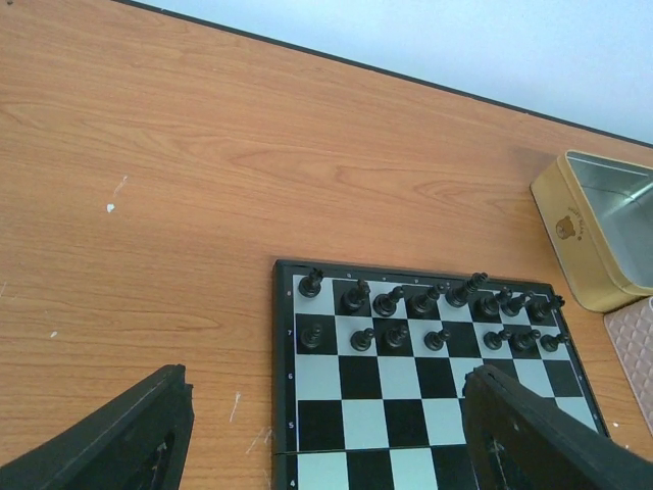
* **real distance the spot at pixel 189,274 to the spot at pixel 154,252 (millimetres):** 32
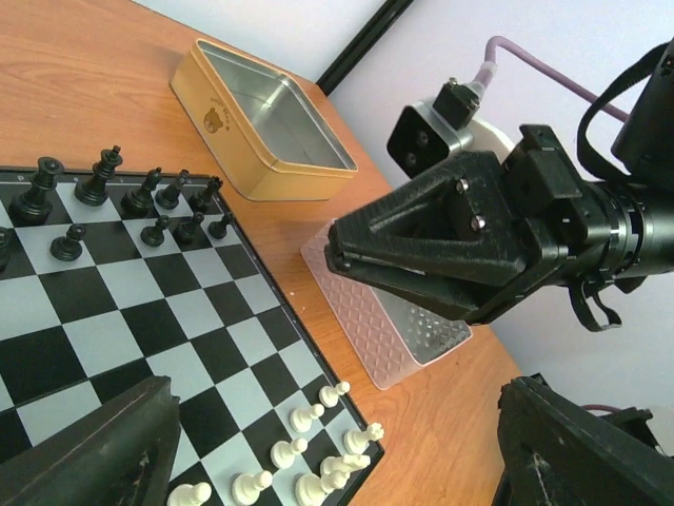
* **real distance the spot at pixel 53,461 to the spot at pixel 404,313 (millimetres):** 475
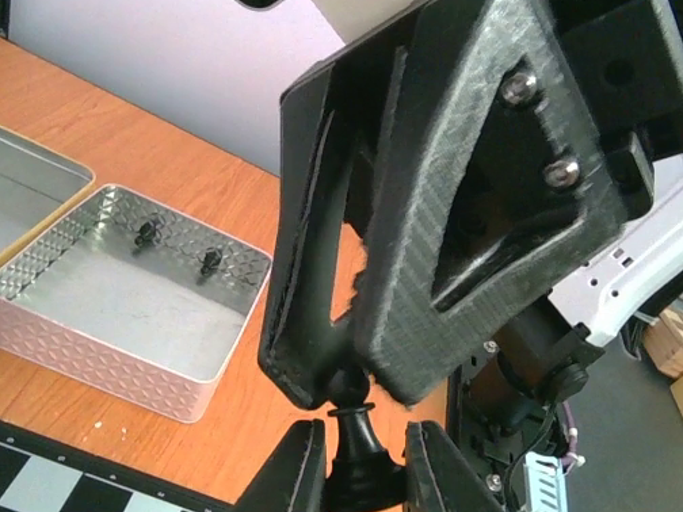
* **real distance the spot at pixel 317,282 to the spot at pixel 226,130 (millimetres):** 722
